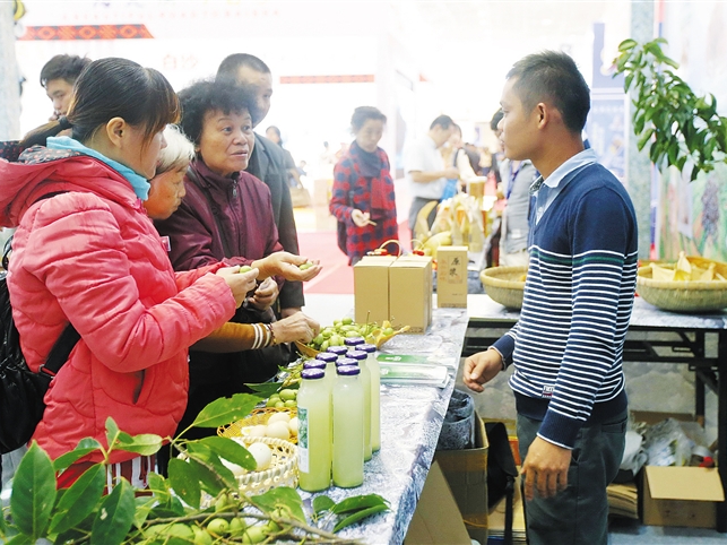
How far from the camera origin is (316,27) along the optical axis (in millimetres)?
6156

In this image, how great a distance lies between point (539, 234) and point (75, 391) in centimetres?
109

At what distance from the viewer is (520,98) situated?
174 centimetres

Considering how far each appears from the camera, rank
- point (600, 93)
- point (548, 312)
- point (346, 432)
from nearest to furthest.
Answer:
point (346, 432) → point (548, 312) → point (600, 93)

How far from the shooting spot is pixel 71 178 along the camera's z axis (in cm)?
138

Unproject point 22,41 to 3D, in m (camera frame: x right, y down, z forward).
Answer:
(-2.61, -1.77, 5.67)

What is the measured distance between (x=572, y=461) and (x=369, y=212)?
329cm

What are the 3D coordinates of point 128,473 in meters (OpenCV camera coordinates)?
(-0.48, 0.41, 1.52)

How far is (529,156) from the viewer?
5.91 feet

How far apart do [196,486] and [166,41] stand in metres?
5.24

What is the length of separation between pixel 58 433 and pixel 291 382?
0.67m

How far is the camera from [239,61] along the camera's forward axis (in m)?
3.01

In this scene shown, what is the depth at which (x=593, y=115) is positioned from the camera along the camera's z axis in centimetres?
571

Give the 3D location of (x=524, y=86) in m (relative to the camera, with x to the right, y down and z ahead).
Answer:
(0.39, -0.45, 1.74)

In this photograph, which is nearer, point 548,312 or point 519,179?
point 548,312

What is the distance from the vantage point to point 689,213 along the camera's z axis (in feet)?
14.4

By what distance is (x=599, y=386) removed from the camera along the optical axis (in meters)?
1.58

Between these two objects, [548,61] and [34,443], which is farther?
[548,61]

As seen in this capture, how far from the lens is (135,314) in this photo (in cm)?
131

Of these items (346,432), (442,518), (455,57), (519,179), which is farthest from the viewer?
(455,57)

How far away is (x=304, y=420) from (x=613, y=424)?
0.85 metres

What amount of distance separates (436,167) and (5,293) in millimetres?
5150
